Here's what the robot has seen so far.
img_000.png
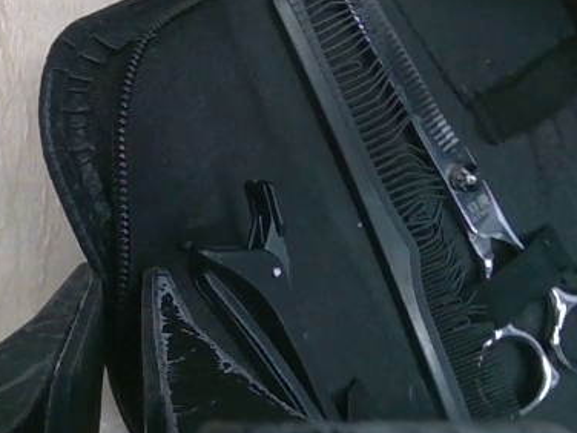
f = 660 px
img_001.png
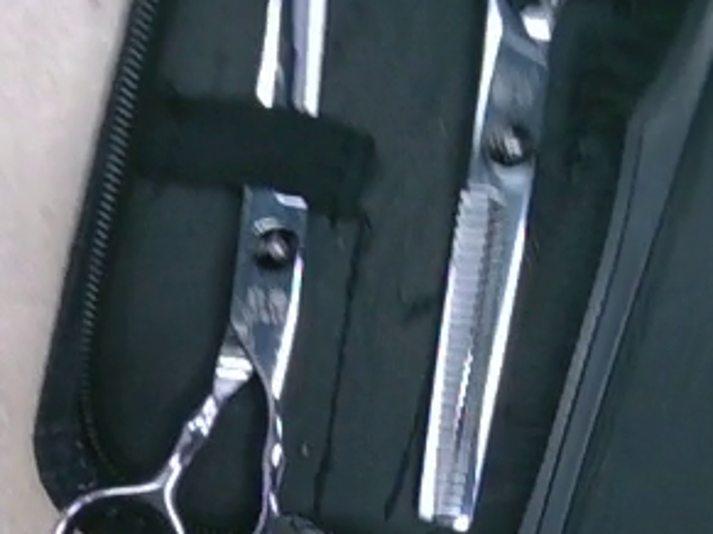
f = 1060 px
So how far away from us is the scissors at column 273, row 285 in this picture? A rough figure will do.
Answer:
About 8 in
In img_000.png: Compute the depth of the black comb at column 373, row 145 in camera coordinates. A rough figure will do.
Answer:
About 8 in
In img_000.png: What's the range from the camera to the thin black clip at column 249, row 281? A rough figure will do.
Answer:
About 7 in
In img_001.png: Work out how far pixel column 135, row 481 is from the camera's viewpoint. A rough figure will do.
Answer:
About 8 in
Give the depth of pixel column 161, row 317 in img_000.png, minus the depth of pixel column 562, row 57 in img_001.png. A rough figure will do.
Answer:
-4 in
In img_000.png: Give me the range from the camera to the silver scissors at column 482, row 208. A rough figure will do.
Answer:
About 9 in
